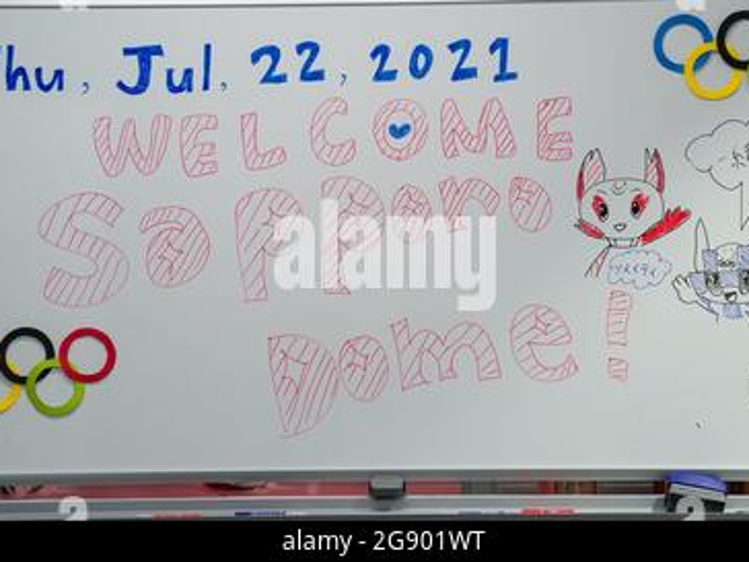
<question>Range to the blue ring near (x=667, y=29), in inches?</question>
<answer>73.4in.</answer>
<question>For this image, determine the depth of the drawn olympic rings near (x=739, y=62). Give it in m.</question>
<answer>1.859m.</answer>
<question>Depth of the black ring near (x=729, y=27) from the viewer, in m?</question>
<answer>1.860m.</answer>
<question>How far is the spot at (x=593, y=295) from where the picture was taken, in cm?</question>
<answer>186.6cm.</answer>
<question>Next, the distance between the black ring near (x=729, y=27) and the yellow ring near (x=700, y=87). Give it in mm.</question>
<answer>124mm.</answer>
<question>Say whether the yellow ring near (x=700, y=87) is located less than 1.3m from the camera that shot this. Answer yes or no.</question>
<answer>No.</answer>
